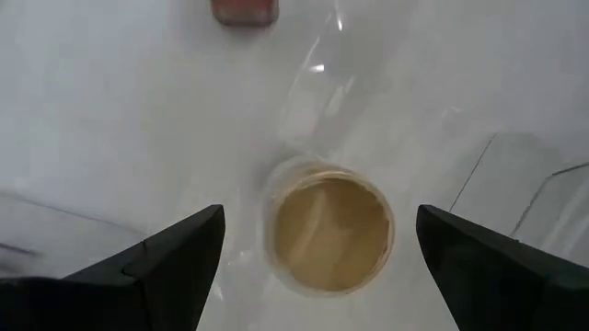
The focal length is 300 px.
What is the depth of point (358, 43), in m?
0.232
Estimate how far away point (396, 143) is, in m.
0.248
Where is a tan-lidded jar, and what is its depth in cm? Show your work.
Location: (329, 222)
Opposite edges: (265, 217), (392, 239)
Size in the image = √((392 - 265)² + (239 - 217)²) = 129 px
Physical size ≈ 5.9 cm
Distance = focal length × physical size / size in the image = 300 × 5.9 / 129 = 13.7 cm
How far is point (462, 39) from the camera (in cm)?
24.1
